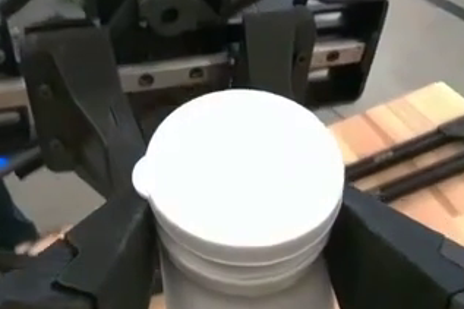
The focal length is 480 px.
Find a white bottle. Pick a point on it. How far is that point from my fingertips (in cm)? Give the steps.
Where the fingertips would meet: at (242, 194), depth ≈ 10.9 cm
White bottle: at (239, 172), depth ≈ 8.9 cm
Forward = object depth − fingertip depth = 8.9 − 10.9 = -2.0 cm
Right of the fingertips ≈ -0.2 cm
Down from the fingertips ≈ -0.8 cm
Total distance = √(forward² + right² + down²) = √((-2.0)² + (-0.2)² + (-0.8)²) = 2.2 cm
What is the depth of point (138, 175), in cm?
9.5
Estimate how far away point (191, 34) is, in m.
0.184
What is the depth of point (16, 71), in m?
0.179
